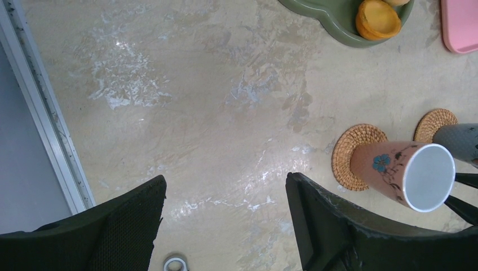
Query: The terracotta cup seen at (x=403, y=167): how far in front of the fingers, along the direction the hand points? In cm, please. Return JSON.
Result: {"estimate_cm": 7.5}
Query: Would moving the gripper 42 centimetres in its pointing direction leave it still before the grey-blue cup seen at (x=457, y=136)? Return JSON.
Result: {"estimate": false}
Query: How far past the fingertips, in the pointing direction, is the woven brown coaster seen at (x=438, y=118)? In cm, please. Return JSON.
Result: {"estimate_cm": 21.8}
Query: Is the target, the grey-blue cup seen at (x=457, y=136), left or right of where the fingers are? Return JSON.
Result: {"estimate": "right"}
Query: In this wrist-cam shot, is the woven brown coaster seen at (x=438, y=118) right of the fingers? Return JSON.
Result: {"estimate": true}
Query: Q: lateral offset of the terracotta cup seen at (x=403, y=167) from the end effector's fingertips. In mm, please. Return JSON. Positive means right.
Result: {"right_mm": 188}
